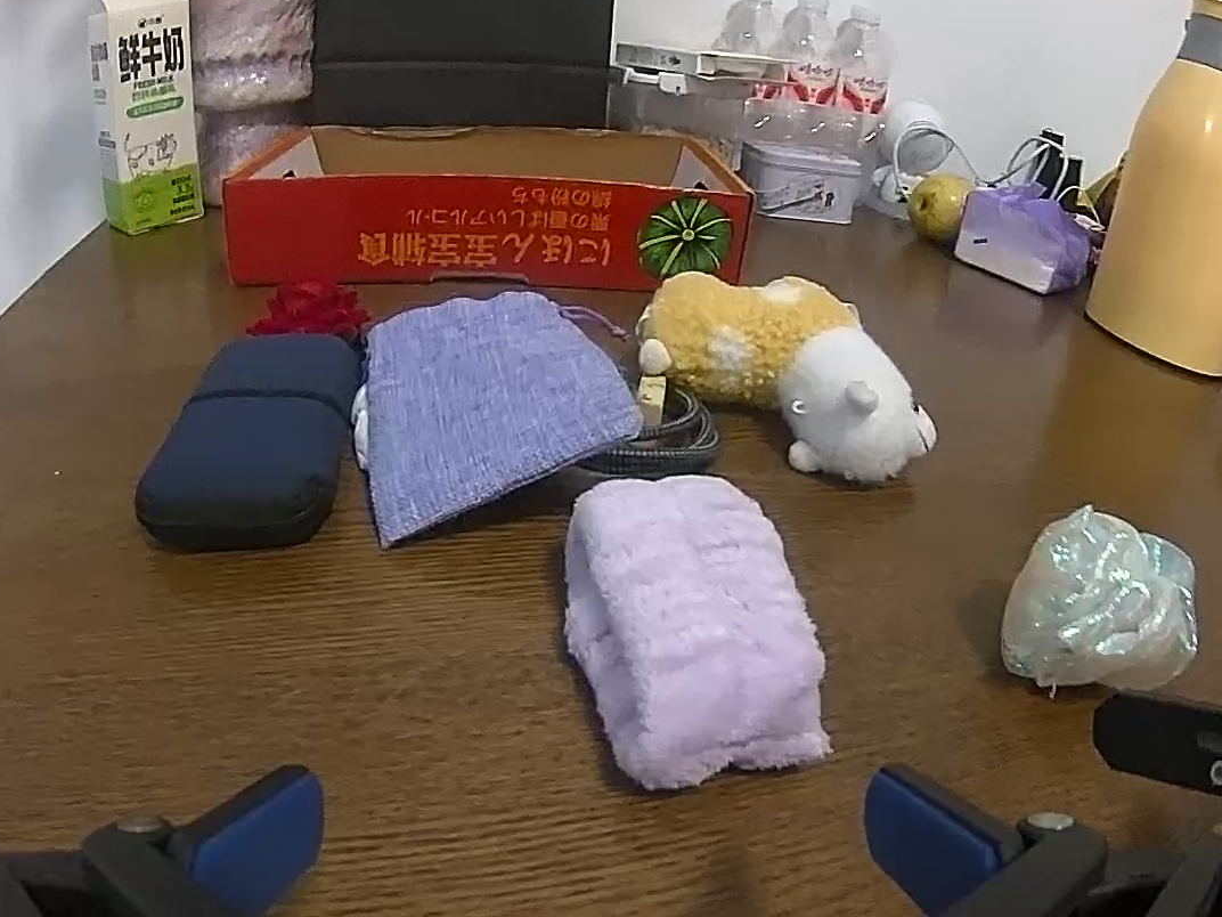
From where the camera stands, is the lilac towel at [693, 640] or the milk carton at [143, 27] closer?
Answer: The lilac towel.
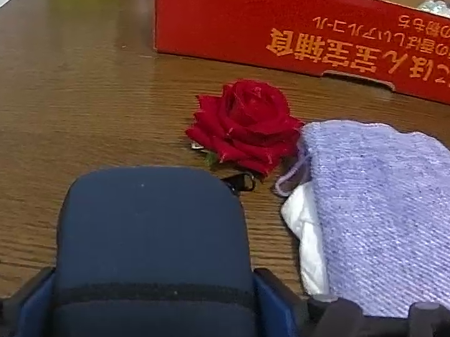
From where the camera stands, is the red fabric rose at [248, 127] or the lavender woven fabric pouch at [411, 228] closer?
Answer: The lavender woven fabric pouch.
